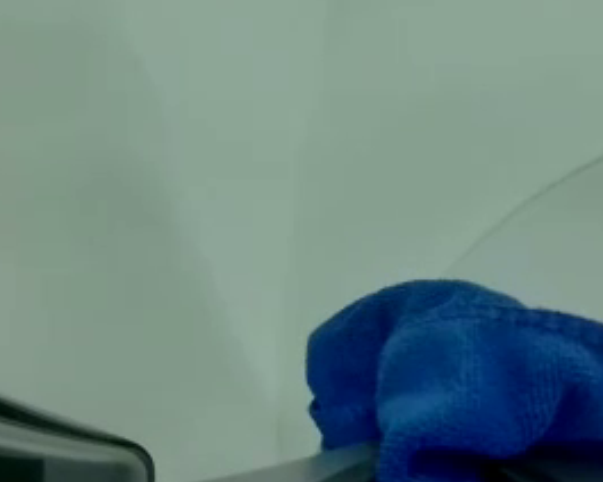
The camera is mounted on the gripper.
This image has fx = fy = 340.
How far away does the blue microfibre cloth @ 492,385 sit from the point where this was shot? 65 mm.
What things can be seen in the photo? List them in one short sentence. There is a crumpled blue cloth, a pale smooth background surface and part of a dark-edged object in the lower left corner.
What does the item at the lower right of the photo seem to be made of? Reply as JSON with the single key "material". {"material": "fabric"}
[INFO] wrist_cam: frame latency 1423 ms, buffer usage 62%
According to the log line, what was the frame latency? The frame latency was 1423 ms.
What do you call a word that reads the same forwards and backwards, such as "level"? A palindrome
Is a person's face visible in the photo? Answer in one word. No
